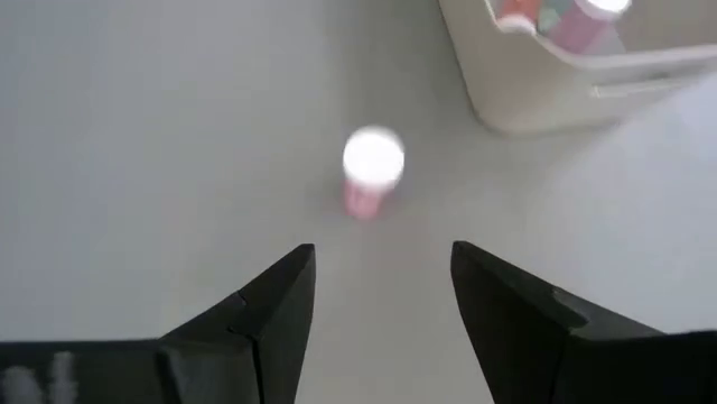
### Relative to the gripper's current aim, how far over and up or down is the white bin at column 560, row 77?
Right 0.081 m and up 0.050 m

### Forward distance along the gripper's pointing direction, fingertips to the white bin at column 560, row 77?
0.074 m

